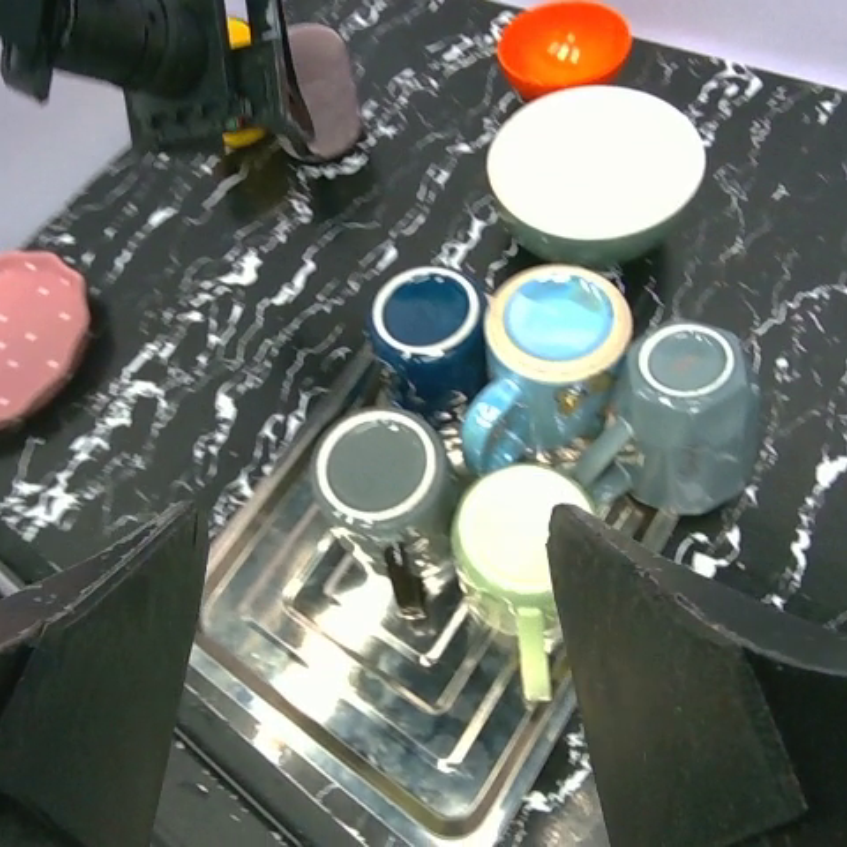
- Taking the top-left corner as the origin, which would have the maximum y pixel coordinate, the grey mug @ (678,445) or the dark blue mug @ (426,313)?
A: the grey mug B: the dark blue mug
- A
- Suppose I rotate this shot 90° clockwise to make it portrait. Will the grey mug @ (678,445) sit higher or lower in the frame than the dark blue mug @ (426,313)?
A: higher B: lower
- B
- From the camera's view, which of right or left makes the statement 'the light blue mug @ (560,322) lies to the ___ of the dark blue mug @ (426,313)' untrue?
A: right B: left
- B
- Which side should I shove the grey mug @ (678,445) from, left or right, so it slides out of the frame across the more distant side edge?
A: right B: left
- A
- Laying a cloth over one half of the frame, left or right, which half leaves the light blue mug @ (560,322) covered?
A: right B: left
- A
